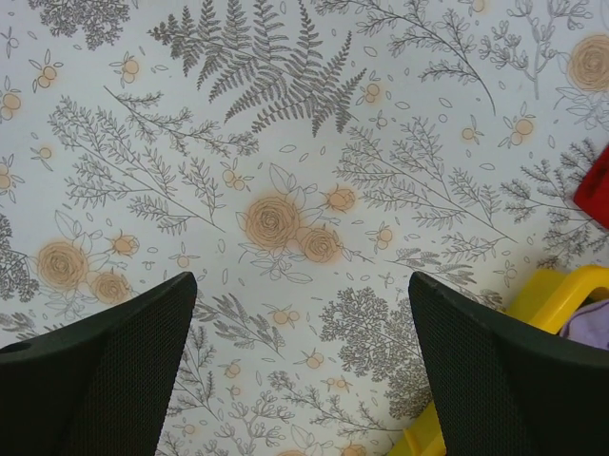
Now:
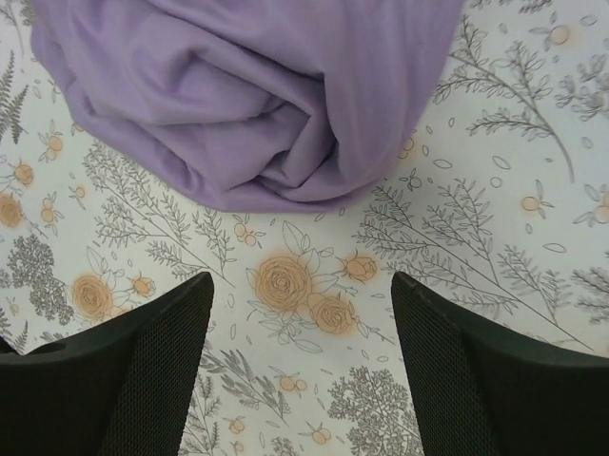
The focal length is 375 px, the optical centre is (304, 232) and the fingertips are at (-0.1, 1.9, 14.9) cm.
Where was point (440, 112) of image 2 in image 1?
[397, 63]
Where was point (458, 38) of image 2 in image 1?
[407, 4]
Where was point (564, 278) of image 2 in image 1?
[495, 190]
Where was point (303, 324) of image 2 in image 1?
[292, 258]
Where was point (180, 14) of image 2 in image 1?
out of view
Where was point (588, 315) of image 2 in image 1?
[513, 217]
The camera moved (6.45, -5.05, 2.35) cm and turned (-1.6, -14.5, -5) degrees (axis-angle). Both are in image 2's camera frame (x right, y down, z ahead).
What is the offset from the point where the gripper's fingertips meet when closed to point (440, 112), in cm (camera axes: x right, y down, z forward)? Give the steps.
Match in image 1: (397, 63)
Lens distortion: small
With the camera's turn undone = (397, 63) rotated by (1.6, 14.5, 5) degrees = (527, 45)
Shift in x = 527 - 440 = 87 px
Pixels from centre = 527 - 304 = 223 px
Depth = (focal length * move right - pixels from centre * move ahead) / shift = (375 * 6.45 - 223 * 2.35) / 87 = (2418.75 - 524.05) / 87 = 1894.7 / 87 = 21.8 cm
Right of the camera = (x - centre x) * depth / focal length = (440 - 304) * 21.8 / 375 = 7.9 cm
Down from the camera = (y - centre y) * depth / focal length = (112 - 232) * 21.8 / 375 = -7.0 cm
Offset = (right, down, depth) - fingertips = (7.9, -7.0, 21.8) - (-0.1, 1.9, 14.9) = (8.0, -8.9, 6.9) cm
Between the fingers? no
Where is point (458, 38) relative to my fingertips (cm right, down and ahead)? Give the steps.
Match in image 1: (407, 4)
Lens distortion: small
With the camera's turn undone = (407, 4) rotated by (1.6, 14.5, 5) degrees = (546, -24)
Shift in x = 546 - 458 = 88 px
Pixels from centre = 546 - 304 = 242 px
Depth = (focal length * move right - pixels from centre * move ahead) / shift = (375 * 6.45 - 242 * 2.35) / 88 = (2418.75 - 568.7) / 88 = 1850.05 / 88 = 21.0 cm
Right of the camera ≈ 8.7 cm
Down from the camera ≈ -11.0 cm
Offset = (right, down, depth) - fingertips = (8.7, -11.0, 21.0) - (-0.1, 1.9, 14.9) = (8.8, -12.9, 6.1) cm
Between the fingers? no
